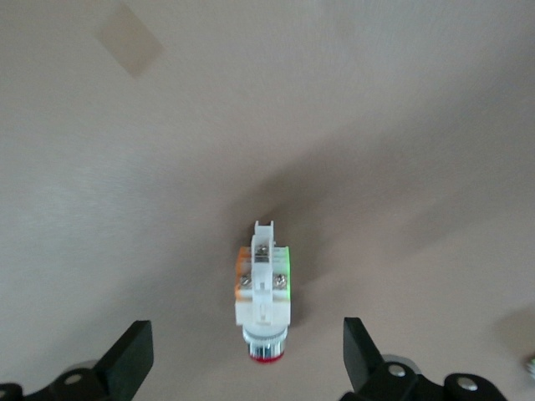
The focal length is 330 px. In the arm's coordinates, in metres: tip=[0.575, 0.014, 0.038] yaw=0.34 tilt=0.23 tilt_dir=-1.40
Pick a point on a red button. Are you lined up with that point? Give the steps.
Red button: pixel (262, 291)
Where the gripper would land: (251, 314)
Error right in the picture: about 0.007 m
Error up in the picture: about 0.014 m
Picture right, in the arm's axes = (cos(yaw), sin(yaw)) = (cos(0.34), sin(0.34)) = (0.943, 0.333)
Picture up, in the arm's axes = (-sin(yaw), cos(yaw)) = (-0.333, 0.943)
Move = error right * picture right + error up * picture up = 0.007 * (0.943, 0.333) + 0.014 * (-0.333, 0.943) = (0.002, 0.016) m
Target = tip + move = (0.575, 0.014) + (0.002, 0.016) = (0.577, 0.030) m
Distance to move = sqrt(0.002^2 + 0.016^2) = 0.016 m
Lined up (within 0.02 m)? 0.016 < 0.02, so yes
